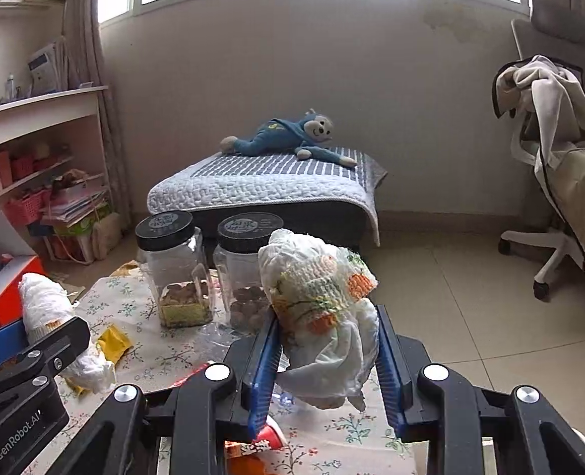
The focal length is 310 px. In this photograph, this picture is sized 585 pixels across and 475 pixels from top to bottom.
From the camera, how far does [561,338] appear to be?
61.7cm

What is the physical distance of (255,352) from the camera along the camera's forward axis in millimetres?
90

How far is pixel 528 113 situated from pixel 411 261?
2.407 feet

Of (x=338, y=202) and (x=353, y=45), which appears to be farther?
(x=353, y=45)

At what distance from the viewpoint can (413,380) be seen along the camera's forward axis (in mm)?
74

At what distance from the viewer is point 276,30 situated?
3.339ft

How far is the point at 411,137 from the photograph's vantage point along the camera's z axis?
44.68 inches

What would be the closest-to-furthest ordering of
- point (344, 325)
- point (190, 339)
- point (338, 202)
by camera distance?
point (344, 325), point (190, 339), point (338, 202)

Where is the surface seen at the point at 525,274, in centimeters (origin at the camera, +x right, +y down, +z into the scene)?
(85.8, 14.1, 91.6)

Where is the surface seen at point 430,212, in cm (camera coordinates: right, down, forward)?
(59.6, -11.1, 125.7)

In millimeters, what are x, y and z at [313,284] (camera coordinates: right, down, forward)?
(7, 15, 99)

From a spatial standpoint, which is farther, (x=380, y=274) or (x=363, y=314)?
(x=380, y=274)

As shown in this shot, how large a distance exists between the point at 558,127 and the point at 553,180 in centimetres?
17.0

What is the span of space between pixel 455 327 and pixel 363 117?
32.80 inches

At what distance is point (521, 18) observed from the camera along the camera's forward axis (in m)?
0.799

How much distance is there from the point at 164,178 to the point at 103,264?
18.87 inches

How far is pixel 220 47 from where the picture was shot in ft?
3.502

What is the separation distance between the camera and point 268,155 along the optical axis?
93.7 cm

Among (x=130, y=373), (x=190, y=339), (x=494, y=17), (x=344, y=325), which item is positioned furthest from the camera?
(x=494, y=17)

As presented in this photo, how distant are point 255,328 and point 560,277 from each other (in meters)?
1.159

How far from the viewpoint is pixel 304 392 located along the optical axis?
0.096 metres

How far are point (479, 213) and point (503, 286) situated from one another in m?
0.461

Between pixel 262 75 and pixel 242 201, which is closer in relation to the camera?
pixel 242 201
